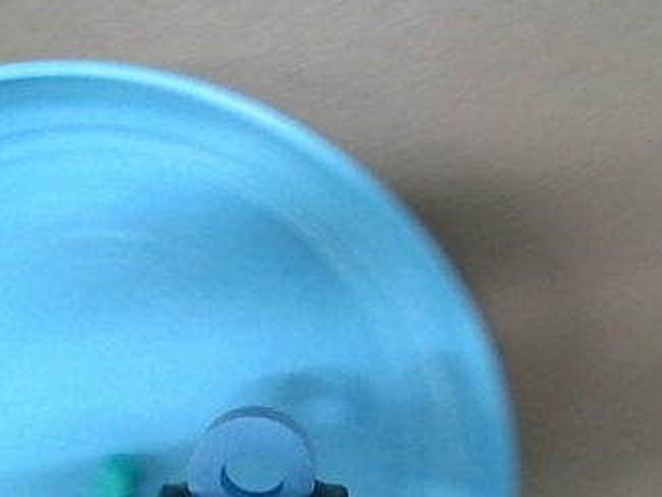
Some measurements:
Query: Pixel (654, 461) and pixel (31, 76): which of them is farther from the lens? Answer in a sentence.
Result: From the camera's viewpoint, the farther of pixel (654, 461) and pixel (31, 76) is pixel (654, 461).
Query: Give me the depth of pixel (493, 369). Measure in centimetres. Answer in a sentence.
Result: The photo places pixel (493, 369) at a depth of 20.4 cm.
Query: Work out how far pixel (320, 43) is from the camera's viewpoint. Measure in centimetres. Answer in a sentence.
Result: The distance between the lens and pixel (320, 43) is 18.8 cm.
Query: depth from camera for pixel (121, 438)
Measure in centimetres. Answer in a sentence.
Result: From the viewpoint of this photo, pixel (121, 438) is 20.2 cm away.
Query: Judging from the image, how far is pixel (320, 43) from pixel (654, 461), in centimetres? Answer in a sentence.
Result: The Euclidean distance from pixel (320, 43) to pixel (654, 461) measures 13.7 cm.
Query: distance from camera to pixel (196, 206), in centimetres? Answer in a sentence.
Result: The distance from the camera to pixel (196, 206) is 18.9 cm.
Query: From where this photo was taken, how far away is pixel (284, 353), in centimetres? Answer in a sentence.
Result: Relative to the camera, pixel (284, 353) sits at a depth of 19.7 cm.
